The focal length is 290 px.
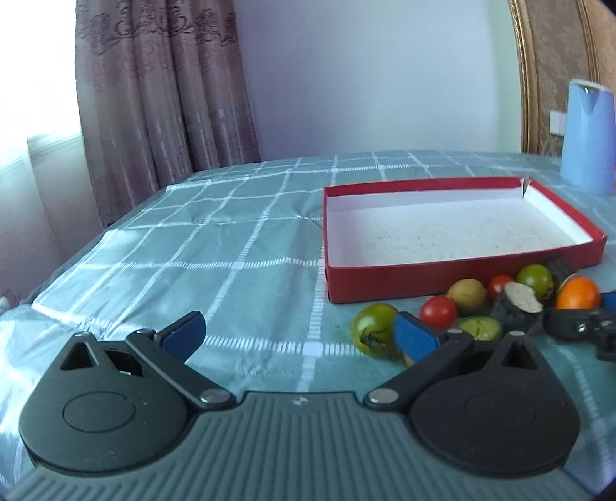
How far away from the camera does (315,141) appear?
1.29 metres

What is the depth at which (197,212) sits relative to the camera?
45.7 cm

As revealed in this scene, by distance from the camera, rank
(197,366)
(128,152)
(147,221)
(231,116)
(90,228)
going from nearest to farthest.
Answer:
(197,366) → (147,221) → (90,228) → (128,152) → (231,116)

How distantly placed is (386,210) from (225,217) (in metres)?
0.23

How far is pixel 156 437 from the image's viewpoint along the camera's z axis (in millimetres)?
43

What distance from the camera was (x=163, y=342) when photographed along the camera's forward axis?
3.70 inches

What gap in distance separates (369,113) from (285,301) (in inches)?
44.51

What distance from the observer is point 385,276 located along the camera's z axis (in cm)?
21.0

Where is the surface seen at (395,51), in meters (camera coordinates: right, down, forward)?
(0.399, -0.798, 0.945)

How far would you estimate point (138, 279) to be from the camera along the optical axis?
29.1 cm

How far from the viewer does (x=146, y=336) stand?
0.09 metres

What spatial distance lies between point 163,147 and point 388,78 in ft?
3.04

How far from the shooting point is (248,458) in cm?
4.1

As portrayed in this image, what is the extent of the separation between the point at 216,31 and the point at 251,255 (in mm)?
1277

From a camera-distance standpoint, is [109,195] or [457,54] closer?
[109,195]

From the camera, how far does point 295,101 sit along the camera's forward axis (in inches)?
48.16

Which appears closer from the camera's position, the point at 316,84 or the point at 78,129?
the point at 78,129

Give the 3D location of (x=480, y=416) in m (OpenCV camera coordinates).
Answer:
(0.040, 0.038, 0.045)

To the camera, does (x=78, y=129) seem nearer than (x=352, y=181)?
No

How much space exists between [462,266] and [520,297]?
0.184ft

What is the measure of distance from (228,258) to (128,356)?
0.769ft

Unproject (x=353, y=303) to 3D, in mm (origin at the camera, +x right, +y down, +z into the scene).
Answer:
(43, 48, 225)

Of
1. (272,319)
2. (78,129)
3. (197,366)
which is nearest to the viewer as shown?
(197,366)
